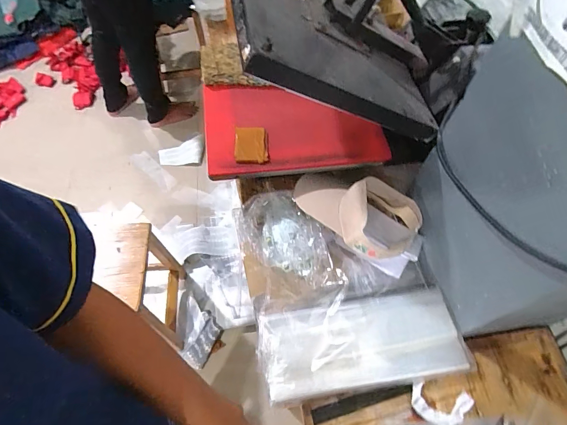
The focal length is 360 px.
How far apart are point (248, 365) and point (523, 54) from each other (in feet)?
4.07

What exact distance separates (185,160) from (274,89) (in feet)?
3.61

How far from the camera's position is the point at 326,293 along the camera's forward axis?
2.275 feet

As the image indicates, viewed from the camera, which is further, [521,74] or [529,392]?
[529,392]

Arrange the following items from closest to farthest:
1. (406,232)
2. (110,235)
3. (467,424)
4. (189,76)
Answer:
(467,424)
(406,232)
(110,235)
(189,76)

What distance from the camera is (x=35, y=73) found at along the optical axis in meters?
2.12

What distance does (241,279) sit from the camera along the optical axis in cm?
147.0

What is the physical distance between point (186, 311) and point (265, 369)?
3.014ft

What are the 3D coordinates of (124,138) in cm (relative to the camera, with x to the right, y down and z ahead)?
(-84.3, -39.0, 190.9)

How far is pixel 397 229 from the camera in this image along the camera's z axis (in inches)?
29.31

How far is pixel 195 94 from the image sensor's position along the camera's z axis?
2.02 meters

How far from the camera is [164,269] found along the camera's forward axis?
1.42 metres

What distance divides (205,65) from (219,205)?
0.90 m

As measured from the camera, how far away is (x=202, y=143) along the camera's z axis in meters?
1.89

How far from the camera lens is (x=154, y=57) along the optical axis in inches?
79.16

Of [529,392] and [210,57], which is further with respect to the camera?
[210,57]

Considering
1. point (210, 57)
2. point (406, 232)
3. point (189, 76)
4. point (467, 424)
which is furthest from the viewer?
point (189, 76)

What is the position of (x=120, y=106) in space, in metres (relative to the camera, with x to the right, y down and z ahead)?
(-0.909, -0.587, 2.005)

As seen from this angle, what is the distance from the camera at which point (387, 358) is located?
0.63 meters

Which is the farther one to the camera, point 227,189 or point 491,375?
point 227,189

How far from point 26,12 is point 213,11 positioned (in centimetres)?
167.3

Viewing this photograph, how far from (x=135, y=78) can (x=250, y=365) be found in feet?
5.37

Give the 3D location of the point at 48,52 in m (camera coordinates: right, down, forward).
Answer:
(-1.414, -0.964, 2.168)
